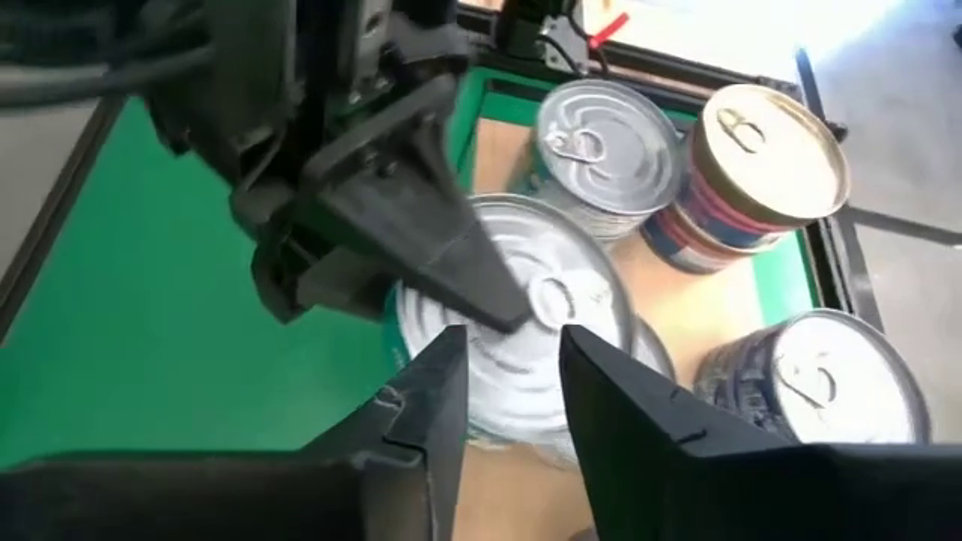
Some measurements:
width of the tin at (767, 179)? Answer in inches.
3.6 inches
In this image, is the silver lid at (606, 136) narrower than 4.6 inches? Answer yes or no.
Yes
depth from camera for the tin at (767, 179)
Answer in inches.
9.7 inches
